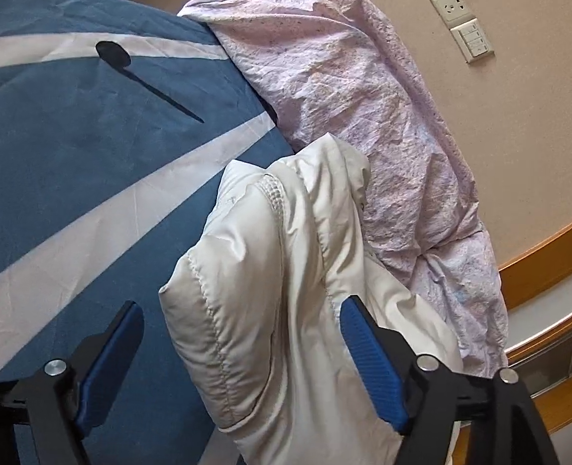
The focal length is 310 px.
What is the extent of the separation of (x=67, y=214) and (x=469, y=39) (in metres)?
0.760

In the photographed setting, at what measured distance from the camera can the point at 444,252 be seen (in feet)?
2.049

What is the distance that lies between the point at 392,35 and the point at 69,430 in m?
0.627

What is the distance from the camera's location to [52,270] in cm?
10.1

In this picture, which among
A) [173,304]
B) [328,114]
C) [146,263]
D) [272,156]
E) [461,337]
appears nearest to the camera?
[173,304]

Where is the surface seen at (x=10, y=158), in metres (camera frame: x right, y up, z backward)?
(-0.121, 0.032, -0.094)

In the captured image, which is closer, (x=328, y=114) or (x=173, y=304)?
(x=173, y=304)

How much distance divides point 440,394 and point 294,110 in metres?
0.435

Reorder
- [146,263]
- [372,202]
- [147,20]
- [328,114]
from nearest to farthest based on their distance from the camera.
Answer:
[146,263]
[147,20]
[328,114]
[372,202]

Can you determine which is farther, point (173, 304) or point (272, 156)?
point (272, 156)

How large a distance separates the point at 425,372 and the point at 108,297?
0.421 ft

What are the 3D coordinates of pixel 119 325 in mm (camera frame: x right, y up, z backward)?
(-54, -32, -89)

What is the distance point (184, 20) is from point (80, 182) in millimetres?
346

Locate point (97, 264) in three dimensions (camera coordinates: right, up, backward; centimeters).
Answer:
(-8.6, -1.6, -12.3)

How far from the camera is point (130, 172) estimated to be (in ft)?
0.537

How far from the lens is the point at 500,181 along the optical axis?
61.6 cm

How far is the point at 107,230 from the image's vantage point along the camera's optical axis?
0.442 ft

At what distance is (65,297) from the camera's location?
0.334ft

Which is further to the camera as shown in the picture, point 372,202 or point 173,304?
point 372,202

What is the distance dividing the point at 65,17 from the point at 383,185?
0.477 metres

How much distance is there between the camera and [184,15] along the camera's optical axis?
375mm

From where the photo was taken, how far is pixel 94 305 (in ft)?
0.373

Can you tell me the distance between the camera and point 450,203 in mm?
555
